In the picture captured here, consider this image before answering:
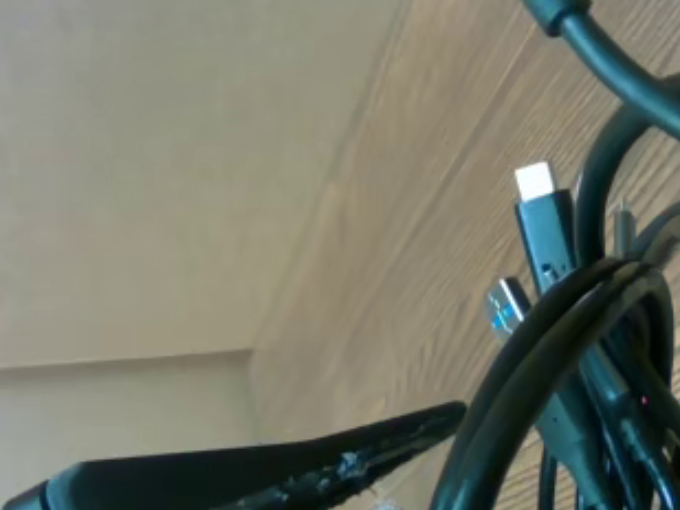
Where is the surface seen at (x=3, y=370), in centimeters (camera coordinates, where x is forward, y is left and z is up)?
(108.8, 47.0, -16.6)

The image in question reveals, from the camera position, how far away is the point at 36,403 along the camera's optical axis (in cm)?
107.0

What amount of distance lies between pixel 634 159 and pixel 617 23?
0.249 ft

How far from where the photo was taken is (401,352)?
644 mm

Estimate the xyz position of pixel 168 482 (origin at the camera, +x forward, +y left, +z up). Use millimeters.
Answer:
(137, 31, -42)

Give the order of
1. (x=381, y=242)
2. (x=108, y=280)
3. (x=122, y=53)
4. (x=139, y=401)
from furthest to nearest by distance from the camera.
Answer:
(x=139, y=401)
(x=108, y=280)
(x=381, y=242)
(x=122, y=53)

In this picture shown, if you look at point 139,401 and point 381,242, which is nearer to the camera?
point 381,242

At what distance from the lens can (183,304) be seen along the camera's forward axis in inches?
38.27

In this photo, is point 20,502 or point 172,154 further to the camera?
point 172,154

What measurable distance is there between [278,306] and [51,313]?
0.272 metres

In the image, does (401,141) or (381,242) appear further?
(381,242)

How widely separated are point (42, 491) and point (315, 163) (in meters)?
0.663

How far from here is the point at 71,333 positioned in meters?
0.973

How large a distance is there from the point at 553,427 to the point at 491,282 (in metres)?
0.374

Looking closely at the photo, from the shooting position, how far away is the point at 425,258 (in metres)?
0.595

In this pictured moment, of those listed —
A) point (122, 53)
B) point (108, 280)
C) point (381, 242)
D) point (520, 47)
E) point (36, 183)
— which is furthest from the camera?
point (108, 280)

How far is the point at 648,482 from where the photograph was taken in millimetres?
128

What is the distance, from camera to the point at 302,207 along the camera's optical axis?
843 mm

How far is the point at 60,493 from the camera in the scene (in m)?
0.131

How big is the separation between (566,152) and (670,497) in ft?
1.060

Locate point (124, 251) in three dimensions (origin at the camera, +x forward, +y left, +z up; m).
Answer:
(0.845, 0.235, 0.002)

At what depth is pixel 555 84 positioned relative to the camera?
42.8cm

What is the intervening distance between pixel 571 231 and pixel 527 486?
0.381 metres
